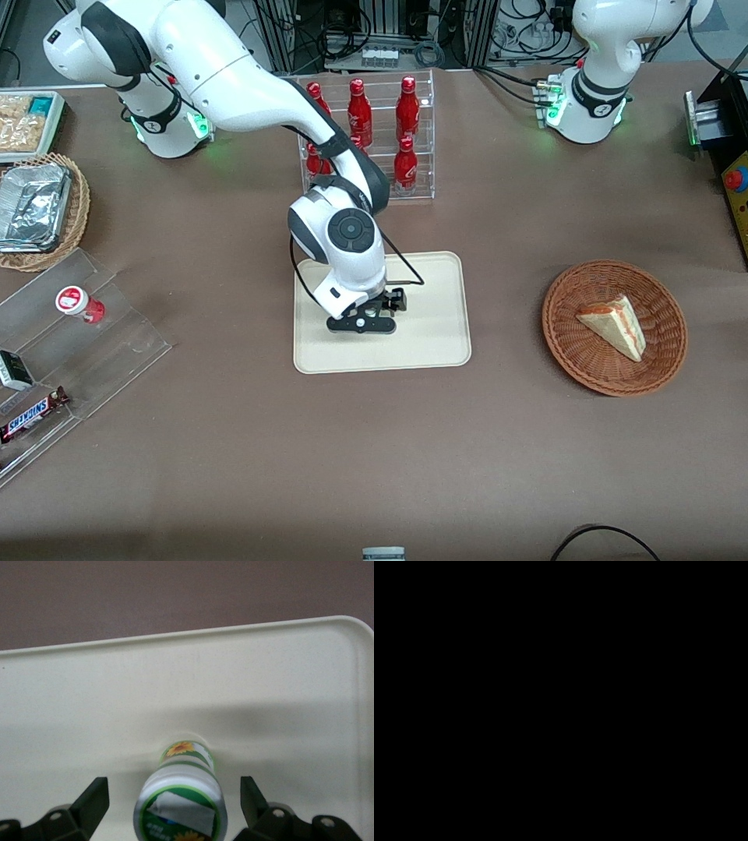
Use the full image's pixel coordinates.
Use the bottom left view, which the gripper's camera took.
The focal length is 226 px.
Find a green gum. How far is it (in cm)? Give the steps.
Position in the image: (181, 795)
Opposite edges: (141, 791), (222, 791)
Apparent span = 222 - 141 = 81 px
Physical span ≈ 4.7 cm
Distance = focal length * physical span / apparent span = 226 * 4.7 / 81 = 13.1 cm
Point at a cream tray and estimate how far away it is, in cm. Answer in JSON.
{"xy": [280, 678], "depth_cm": 20.0}
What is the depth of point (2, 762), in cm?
21.5
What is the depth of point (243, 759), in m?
0.207
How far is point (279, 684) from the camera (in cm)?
20.0
